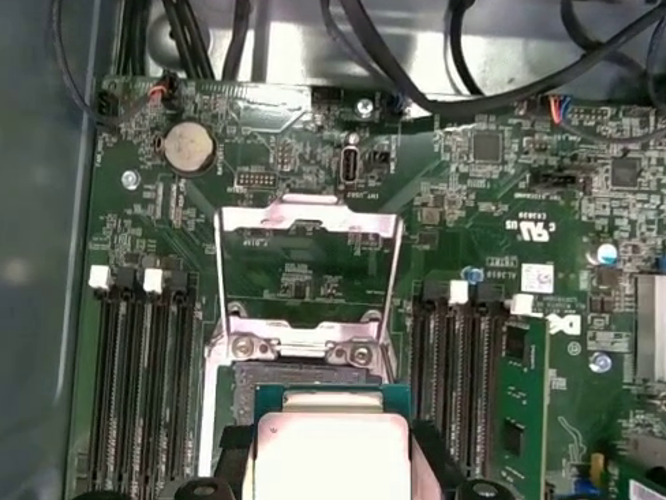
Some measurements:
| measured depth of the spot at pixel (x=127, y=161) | 21.7 centimeters |
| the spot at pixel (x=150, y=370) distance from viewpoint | 21.2 centimeters |
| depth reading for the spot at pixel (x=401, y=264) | 22.3 centimeters |
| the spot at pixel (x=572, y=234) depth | 22.8 centimeters |
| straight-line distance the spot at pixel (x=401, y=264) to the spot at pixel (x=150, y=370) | 10.9 centimeters |
